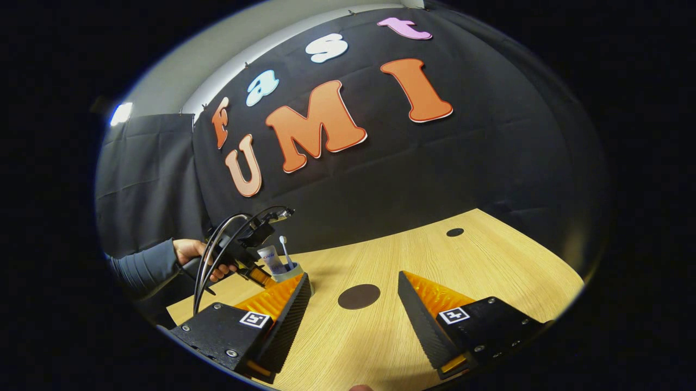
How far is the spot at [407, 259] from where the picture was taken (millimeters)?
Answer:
395mm
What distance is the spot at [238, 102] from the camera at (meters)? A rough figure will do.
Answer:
0.67m
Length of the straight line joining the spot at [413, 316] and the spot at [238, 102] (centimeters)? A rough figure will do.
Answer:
114cm
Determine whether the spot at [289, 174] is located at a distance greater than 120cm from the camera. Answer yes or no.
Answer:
no
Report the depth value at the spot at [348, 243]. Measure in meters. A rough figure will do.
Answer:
0.69m
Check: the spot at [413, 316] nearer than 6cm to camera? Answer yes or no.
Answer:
no
